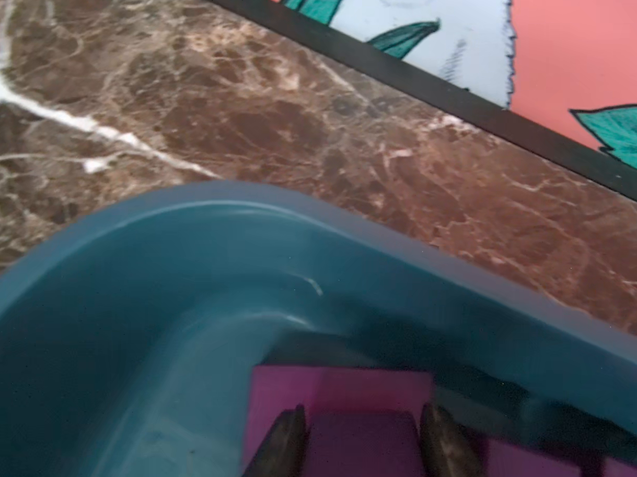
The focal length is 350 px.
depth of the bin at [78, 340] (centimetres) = 9
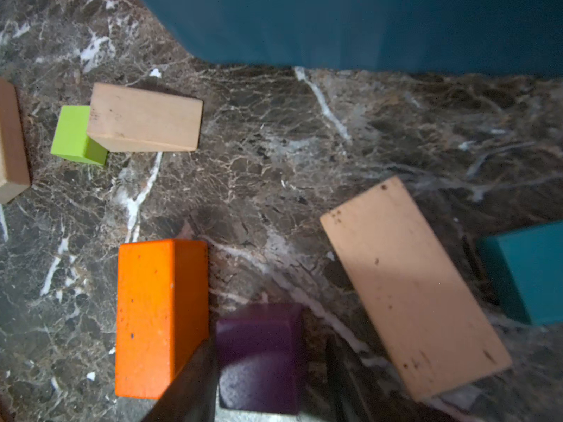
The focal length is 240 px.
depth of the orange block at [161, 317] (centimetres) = 9
